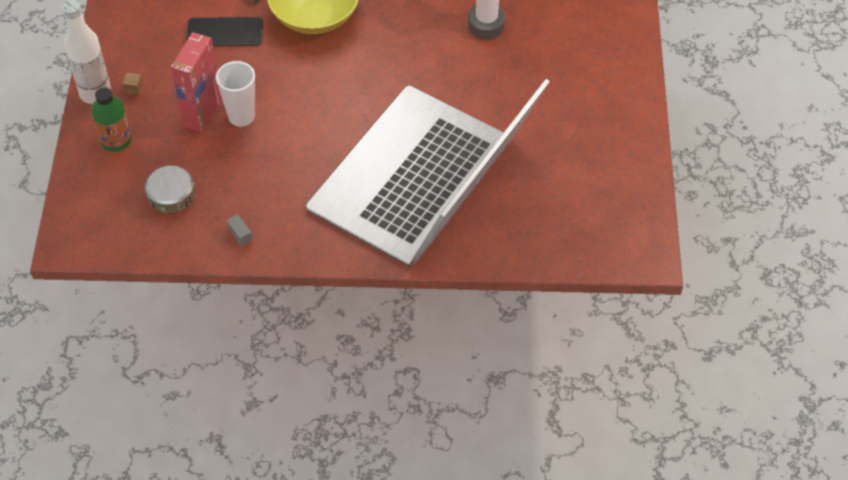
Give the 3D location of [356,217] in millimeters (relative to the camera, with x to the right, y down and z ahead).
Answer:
(-119, -40, 2547)

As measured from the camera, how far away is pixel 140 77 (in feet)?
8.886

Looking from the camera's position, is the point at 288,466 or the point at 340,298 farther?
the point at 340,298

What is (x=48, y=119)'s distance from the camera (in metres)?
3.456

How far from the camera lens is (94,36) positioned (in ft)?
8.525

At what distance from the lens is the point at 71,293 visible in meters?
3.183

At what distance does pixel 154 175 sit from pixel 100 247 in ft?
0.525

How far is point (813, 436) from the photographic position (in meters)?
2.997

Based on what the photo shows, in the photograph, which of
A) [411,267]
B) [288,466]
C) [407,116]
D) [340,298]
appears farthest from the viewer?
[340,298]

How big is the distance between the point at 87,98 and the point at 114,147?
0.130 meters

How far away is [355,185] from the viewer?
2.586 m

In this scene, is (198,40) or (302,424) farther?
(302,424)

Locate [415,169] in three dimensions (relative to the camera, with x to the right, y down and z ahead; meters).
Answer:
(-0.015, -0.127, 2.606)

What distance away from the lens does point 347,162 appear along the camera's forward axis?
2615 mm

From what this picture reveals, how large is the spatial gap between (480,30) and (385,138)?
0.308 metres

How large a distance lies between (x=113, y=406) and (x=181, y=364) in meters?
0.166

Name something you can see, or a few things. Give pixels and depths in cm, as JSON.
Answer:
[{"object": "bottle", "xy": [84, 54], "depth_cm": 259.1}, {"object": "phone", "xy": [228, 30], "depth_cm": 279.7}]

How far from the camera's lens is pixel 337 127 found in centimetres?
267.5
